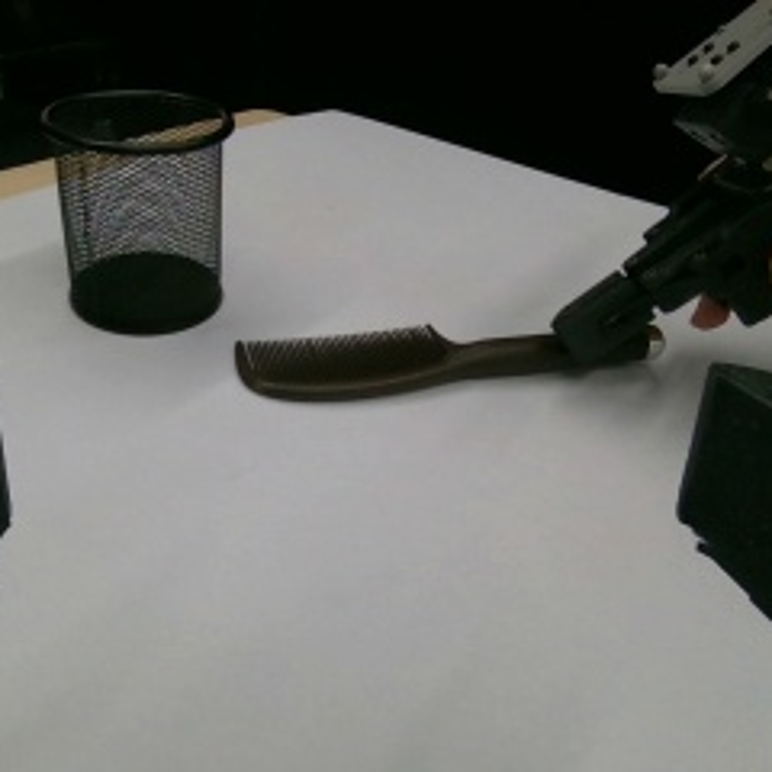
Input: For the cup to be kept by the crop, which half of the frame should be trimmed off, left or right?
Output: right
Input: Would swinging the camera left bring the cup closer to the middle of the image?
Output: yes
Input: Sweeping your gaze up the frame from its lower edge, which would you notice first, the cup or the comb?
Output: the comb
